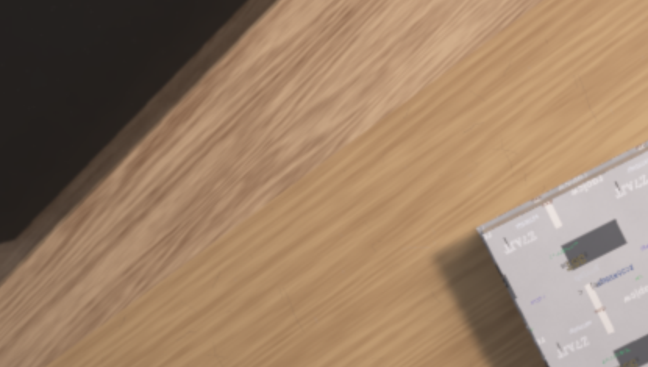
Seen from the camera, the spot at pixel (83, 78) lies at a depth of 86.1 cm.
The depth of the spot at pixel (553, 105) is 26.6 cm.
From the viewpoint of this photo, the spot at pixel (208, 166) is 28.7 cm away.
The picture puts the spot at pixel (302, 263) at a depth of 28.4 cm.
